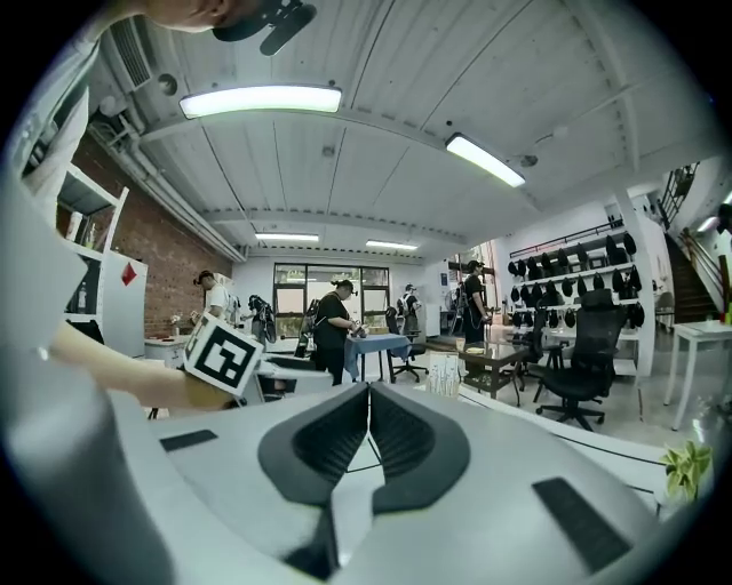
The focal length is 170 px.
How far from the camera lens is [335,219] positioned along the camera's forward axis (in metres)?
2.959

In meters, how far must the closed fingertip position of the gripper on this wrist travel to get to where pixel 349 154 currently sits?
2.343

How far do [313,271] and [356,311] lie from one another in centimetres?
163.1

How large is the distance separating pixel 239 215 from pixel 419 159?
2.967 meters

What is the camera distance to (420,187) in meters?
2.280

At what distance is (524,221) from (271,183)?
456.9 cm

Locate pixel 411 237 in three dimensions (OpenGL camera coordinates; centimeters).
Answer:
(96.0, 141.0, -385.1)

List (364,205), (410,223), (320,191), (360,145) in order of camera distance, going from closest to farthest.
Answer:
1. (360,145)
2. (320,191)
3. (364,205)
4. (410,223)

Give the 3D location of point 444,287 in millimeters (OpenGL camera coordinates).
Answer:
(2486, 333, -5509)

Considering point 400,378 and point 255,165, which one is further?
point 400,378

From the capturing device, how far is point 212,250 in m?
2.863

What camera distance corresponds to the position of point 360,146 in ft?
5.144

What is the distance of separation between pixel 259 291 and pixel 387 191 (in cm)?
379.5

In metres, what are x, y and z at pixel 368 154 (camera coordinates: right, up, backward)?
(-0.015, 1.676, -1.687)

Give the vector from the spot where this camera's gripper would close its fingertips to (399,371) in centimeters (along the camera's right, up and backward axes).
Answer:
(48.0, -114.2, -250.6)

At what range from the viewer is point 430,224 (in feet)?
11.159

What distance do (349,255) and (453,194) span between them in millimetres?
3105

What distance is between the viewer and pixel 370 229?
10.571 ft

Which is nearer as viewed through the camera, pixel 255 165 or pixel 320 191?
pixel 255 165

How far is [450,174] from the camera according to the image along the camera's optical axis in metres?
1.935

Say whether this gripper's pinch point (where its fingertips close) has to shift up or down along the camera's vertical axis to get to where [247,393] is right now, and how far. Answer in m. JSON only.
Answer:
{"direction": "down", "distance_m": 0.054}

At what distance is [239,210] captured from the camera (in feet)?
7.931

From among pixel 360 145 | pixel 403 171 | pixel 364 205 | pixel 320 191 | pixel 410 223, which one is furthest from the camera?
pixel 410 223

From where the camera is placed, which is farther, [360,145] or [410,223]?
[410,223]

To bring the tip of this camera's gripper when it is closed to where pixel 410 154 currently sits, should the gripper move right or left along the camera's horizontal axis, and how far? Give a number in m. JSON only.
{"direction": "right", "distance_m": 0.479}

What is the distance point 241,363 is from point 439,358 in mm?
527

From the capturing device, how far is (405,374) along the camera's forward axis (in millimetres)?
2672
